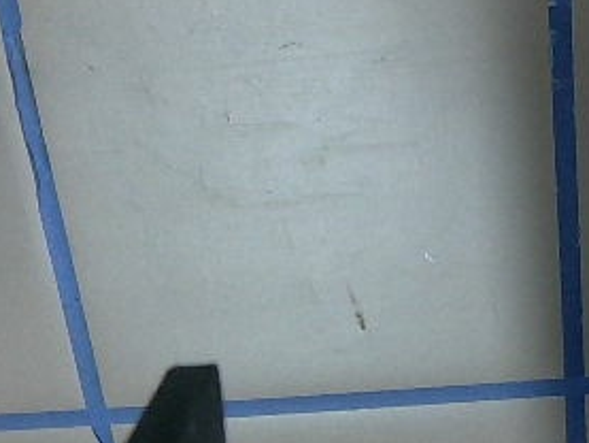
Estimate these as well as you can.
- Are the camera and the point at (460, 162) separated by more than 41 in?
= no
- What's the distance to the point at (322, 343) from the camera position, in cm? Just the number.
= 49.5
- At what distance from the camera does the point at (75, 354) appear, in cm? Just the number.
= 51.7
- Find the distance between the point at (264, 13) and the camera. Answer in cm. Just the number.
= 43.1
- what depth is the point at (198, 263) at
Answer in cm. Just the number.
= 48.6
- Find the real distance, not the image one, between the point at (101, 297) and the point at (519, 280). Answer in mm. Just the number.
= 201
